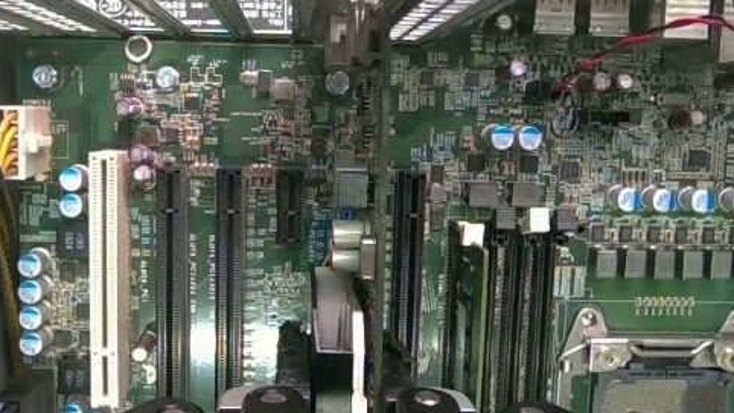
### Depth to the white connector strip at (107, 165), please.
roughly 7.6 inches

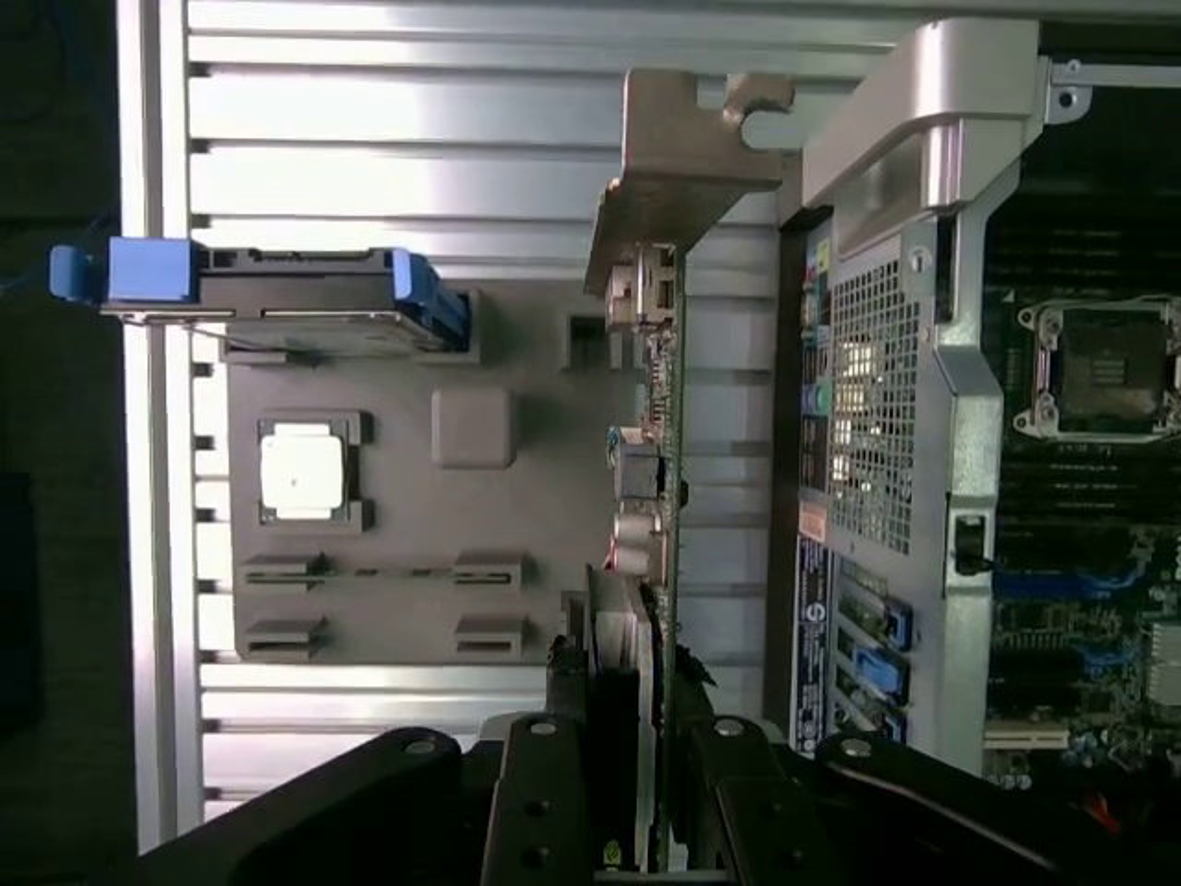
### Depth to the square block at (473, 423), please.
roughly 10.0 inches

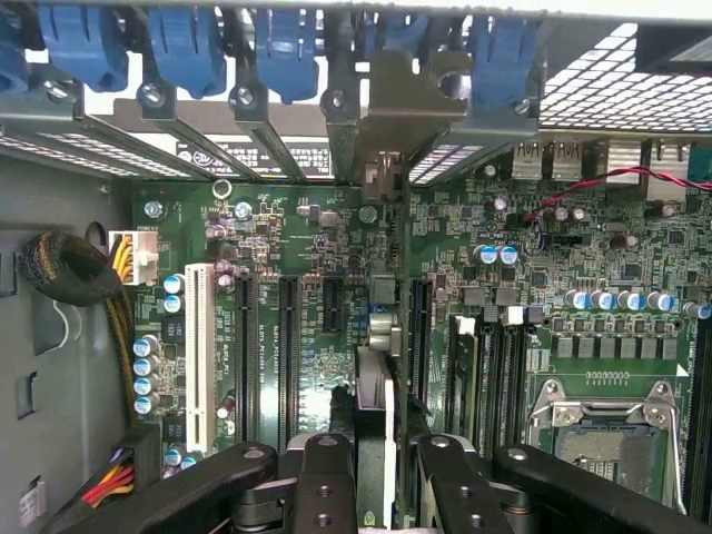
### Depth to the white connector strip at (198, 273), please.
roughly 7.6 inches

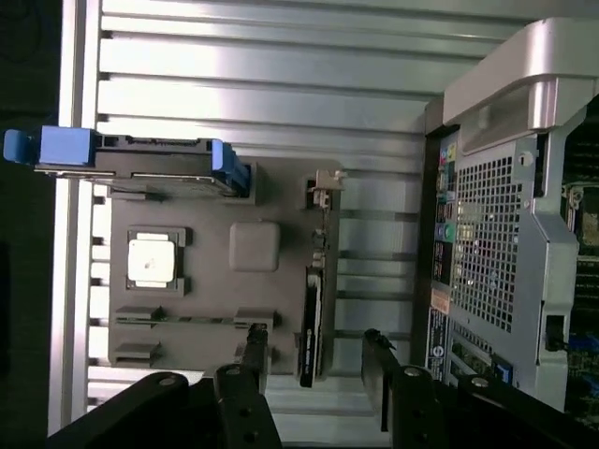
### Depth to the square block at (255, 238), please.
roughly 8.5 inches

